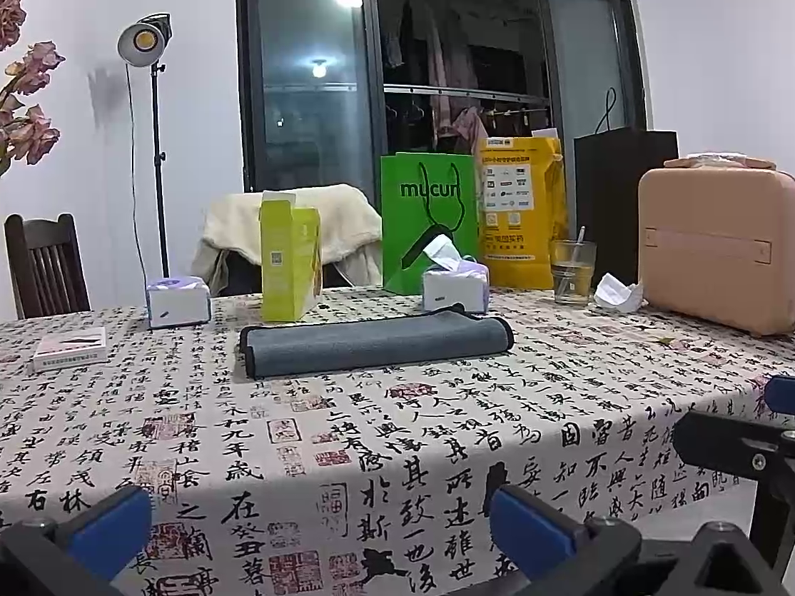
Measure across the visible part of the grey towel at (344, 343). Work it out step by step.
Physical size: about 29.6 cm
Endpoints: (240, 354), (510, 327)
Size in the image = sqrt((510 - 240)^2 + (354 - 327)^2) = 271 px
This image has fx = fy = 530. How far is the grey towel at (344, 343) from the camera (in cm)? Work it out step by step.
Depth = focal length * physical size / size in the image = 530 * 29.6 / 271 = 57.9 cm
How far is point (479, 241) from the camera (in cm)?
103.4
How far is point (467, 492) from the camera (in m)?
0.358
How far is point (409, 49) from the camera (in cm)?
328.6
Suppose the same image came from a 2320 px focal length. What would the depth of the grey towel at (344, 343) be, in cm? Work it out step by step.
Depth = focal length * physical size / size in the image = 2320 * 29.6 / 271 = 253.4 cm
